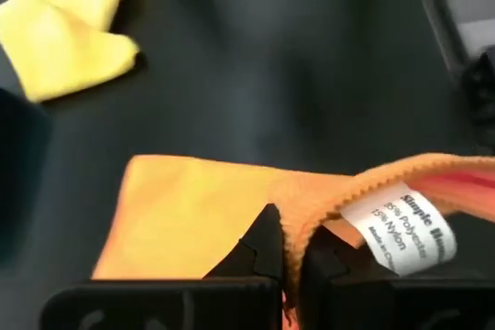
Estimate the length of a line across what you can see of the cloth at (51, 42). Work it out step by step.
Physical size ≈ 12.6 cm
Endpoints: (9, 57), (109, 23)
Size in the image = √((109 - 9)² + (57 - 23)²) = 106 px
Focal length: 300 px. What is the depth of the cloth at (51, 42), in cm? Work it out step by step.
Depth = focal length · physical size / size in the image = 300 · 12.6 / 106 = 35.7 cm
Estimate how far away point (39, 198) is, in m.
0.32
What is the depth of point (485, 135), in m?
0.24
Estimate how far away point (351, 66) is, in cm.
29.8
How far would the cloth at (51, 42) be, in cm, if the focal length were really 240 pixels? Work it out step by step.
Depth = focal length · physical size / size in the image = 240 · 12.6 / 106 = 28.5 cm
